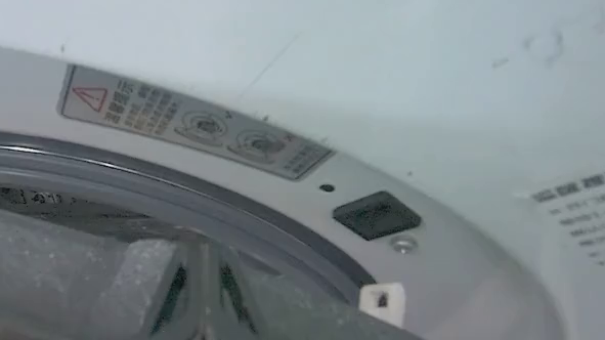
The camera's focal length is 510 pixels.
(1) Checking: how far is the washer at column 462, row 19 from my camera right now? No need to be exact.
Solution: around 4in
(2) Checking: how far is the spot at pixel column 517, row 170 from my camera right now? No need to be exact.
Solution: around 5in
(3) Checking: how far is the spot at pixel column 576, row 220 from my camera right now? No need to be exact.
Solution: around 6in
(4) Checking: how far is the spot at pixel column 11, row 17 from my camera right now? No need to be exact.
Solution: around 4in
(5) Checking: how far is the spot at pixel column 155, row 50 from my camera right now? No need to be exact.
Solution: around 4in
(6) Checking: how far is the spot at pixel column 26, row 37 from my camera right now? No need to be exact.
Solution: around 4in
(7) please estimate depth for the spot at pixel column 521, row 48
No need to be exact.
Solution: around 4in
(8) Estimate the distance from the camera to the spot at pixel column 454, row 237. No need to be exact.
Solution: around 8in
